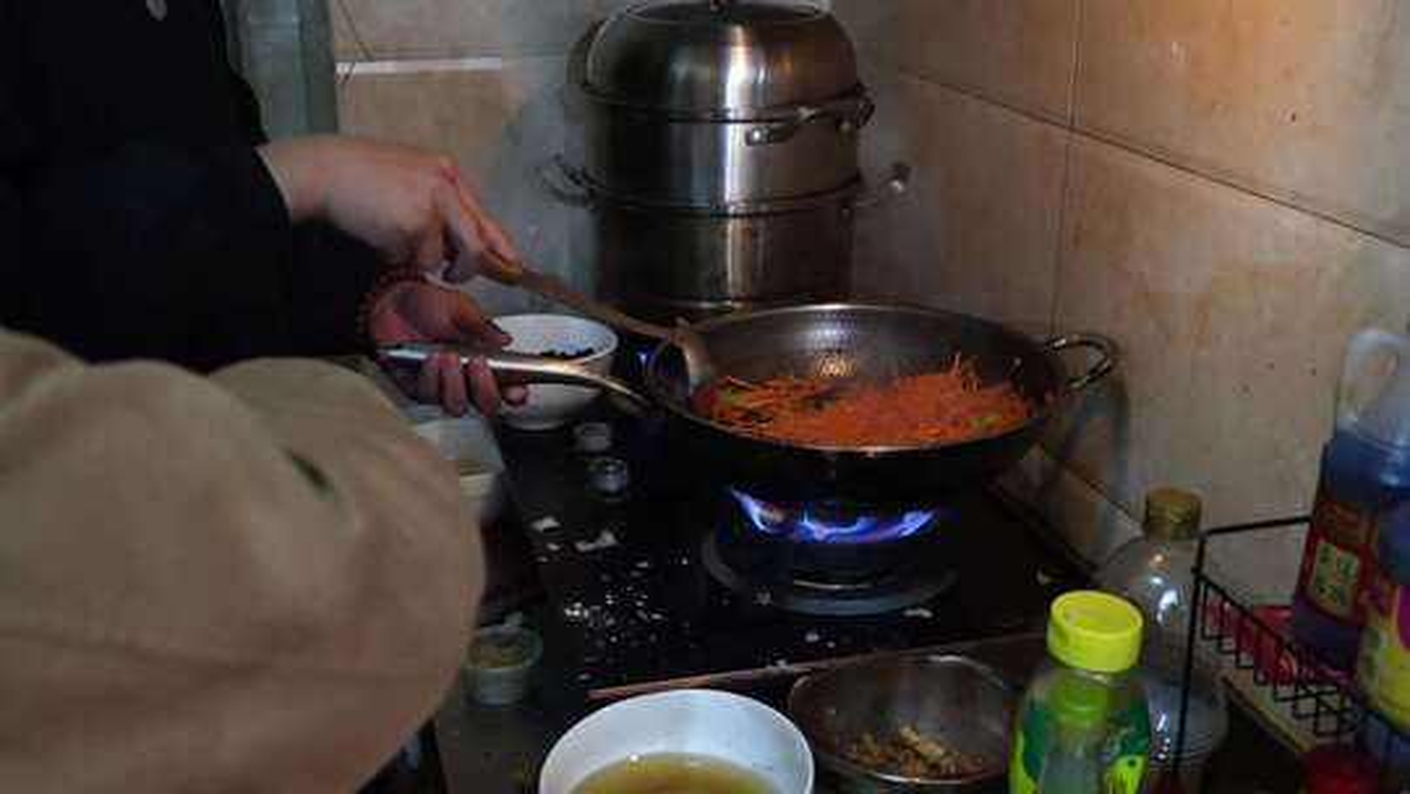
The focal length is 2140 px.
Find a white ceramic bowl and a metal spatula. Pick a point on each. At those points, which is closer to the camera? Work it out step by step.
White ceramic bowl: at (565, 340), depth: about 187.4 cm
Metal spatula: at (622, 322), depth: about 157.8 cm
Comparison: 157.8 < 187.4
Answer: metal spatula
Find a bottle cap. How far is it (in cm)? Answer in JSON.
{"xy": [1095, 633], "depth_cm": 117.4}
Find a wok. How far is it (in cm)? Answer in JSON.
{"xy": [844, 361], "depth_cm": 163.1}
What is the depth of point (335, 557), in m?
0.931
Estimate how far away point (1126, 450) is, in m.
1.508
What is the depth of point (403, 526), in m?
0.960
